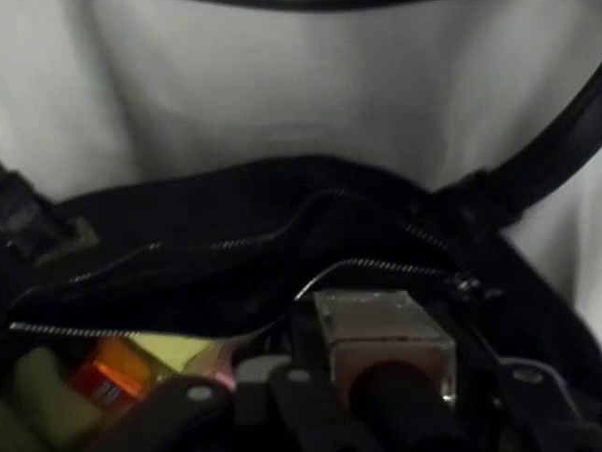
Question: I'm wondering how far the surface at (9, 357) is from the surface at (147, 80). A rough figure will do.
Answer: As the crow flies, the surface at (147, 80) to the surface at (9, 357) is 130 mm.

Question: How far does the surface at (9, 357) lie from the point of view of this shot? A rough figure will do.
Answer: From the look of it, the surface at (9, 357) is 261 mm from the camera.

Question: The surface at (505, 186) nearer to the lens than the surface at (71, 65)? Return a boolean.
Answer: True

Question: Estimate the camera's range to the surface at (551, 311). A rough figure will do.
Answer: The range from the camera to the surface at (551, 311) is 252 mm.

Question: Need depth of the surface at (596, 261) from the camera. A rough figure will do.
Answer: The range from the camera to the surface at (596, 261) is 320 mm.

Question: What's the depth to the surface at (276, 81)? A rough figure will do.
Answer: The photo places the surface at (276, 81) at a depth of 292 mm.

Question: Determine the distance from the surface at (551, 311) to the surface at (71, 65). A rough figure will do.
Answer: The estimated distance from the surface at (71, 65) to the surface at (551, 311) is 219 mm.

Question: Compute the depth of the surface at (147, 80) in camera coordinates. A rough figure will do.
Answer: From the look of it, the surface at (147, 80) is 295 mm from the camera.

